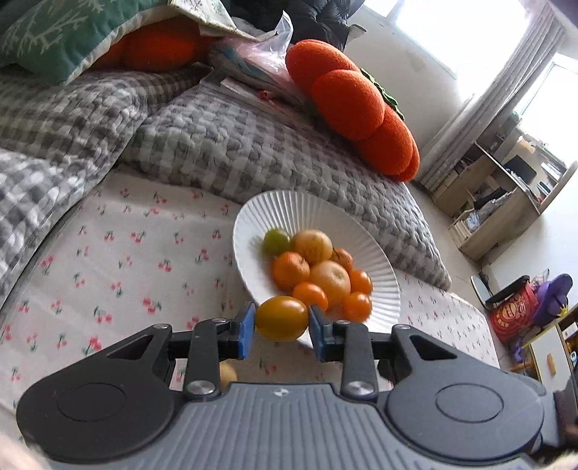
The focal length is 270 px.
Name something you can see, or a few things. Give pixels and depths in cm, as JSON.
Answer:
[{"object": "oval yellow-orange tomato", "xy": [282, 318], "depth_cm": 14.5}]

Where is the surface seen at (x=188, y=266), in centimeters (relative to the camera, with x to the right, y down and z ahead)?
(-9.1, 2.0, 25.4)

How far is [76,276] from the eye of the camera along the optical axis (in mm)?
189

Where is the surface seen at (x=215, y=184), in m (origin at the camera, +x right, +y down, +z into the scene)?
(-0.082, -0.077, 0.324)

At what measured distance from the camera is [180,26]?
335 millimetres

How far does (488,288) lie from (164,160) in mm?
2121

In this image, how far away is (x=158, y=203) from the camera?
0.926 feet

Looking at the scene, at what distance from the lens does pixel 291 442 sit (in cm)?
4.3

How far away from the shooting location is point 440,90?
5.645 feet

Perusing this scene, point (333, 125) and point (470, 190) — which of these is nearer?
point (333, 125)

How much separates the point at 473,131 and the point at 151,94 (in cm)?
239.4

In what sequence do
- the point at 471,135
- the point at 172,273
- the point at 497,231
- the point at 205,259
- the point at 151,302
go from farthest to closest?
the point at 471,135
the point at 497,231
the point at 205,259
the point at 172,273
the point at 151,302

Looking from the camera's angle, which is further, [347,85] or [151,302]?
[347,85]

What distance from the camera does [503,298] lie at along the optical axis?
1.224 meters

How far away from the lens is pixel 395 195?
450 millimetres

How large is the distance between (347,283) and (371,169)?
28.8 cm

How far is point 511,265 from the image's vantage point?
1.445 m

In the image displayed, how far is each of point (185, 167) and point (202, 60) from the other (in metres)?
0.331
